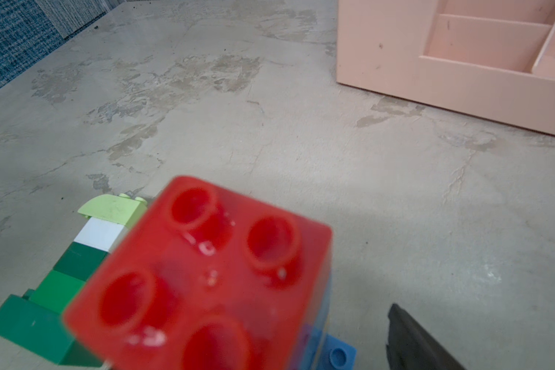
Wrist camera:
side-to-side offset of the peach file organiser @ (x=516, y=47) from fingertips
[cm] 18.7cm to the right.
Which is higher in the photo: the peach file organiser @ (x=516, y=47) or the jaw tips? The peach file organiser @ (x=516, y=47).
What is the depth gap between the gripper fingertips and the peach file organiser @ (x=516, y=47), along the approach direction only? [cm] 16.8cm.
